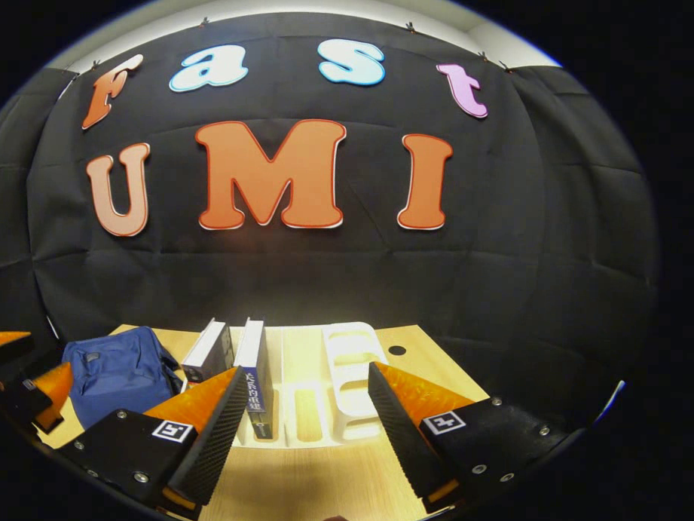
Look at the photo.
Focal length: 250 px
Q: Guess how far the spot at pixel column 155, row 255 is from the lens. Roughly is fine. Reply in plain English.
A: It's 54 cm away.
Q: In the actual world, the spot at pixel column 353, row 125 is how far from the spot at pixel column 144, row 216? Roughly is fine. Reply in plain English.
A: Just about 65 cm.
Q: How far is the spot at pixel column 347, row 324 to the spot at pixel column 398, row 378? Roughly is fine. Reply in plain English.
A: Approximately 40 cm.
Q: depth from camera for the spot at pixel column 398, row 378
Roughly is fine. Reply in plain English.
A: Somewhere near 12 cm.
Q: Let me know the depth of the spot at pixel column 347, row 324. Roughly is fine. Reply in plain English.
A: Maybe 51 cm.
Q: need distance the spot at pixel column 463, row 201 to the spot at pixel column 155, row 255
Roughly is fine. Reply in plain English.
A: Around 101 cm.
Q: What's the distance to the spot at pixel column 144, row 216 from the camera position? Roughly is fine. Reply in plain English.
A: It's roughly 48 cm from the lens.
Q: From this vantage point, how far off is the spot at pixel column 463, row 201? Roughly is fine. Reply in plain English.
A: Maybe 76 cm.
